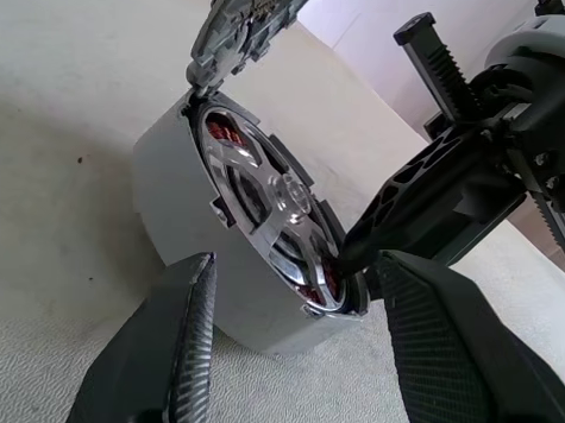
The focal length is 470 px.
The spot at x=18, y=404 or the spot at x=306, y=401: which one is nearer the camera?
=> The spot at x=18, y=404.
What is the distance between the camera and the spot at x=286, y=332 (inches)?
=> ~5.9 in.
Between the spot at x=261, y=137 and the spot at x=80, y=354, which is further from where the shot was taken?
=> The spot at x=261, y=137.
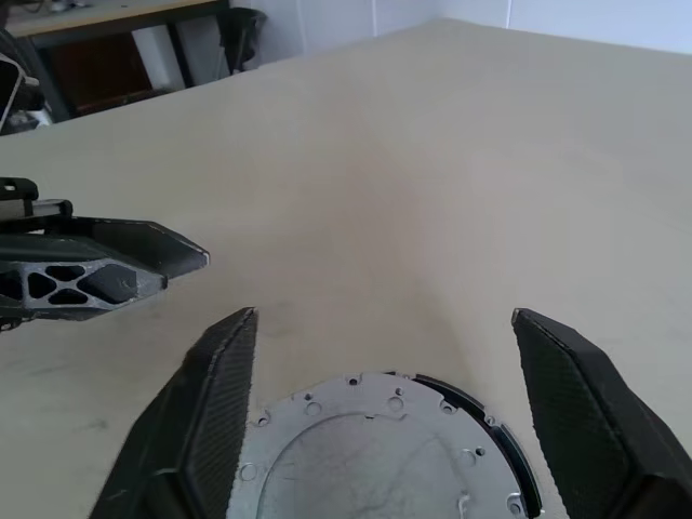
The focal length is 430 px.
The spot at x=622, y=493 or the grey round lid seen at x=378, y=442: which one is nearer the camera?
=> The spot at x=622, y=493.
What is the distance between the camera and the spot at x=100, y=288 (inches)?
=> ~5.8 in.
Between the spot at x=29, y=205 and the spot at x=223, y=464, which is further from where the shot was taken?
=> The spot at x=29, y=205.
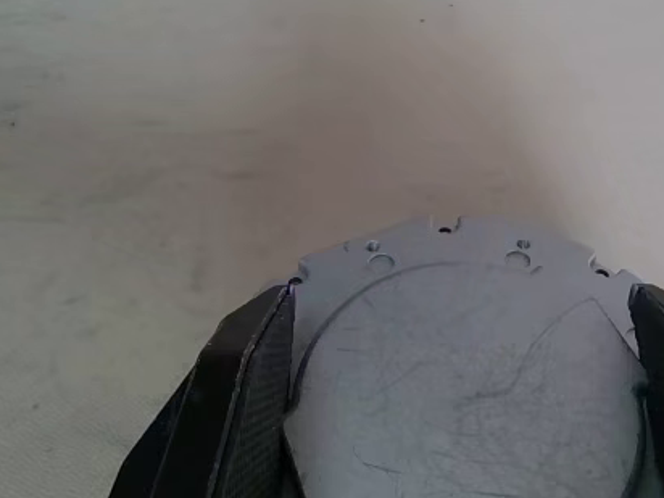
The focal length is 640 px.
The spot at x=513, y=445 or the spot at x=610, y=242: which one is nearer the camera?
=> The spot at x=513, y=445.
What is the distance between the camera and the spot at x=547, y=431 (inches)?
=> ~3.4 in.
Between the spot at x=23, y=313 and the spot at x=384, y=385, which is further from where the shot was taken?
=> The spot at x=23, y=313.
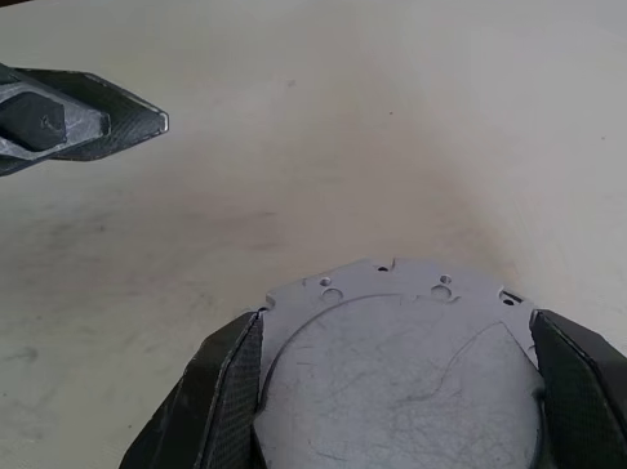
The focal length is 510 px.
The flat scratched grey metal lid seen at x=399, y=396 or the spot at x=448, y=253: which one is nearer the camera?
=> The flat scratched grey metal lid seen at x=399, y=396.
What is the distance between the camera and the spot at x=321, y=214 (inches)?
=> ~6.9 in.
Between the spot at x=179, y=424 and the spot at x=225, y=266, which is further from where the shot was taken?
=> The spot at x=225, y=266.
